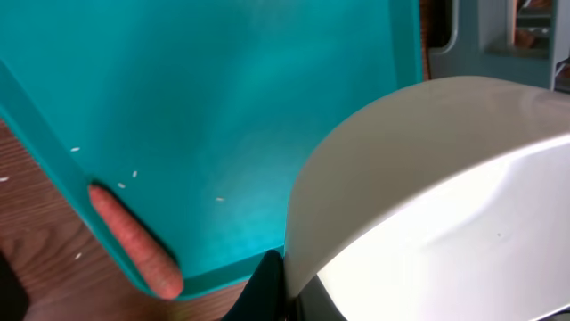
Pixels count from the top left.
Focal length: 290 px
<question>I'm wondering whether the carrot is less wide than 5 centimeters. Write 1 for yes and 0 for no.</question>
<answer>1</answer>
<question>Please report the distance between the lens and the carrot. Use a full sentence.</question>
<answer>The depth of the carrot is 26 centimeters.</answer>
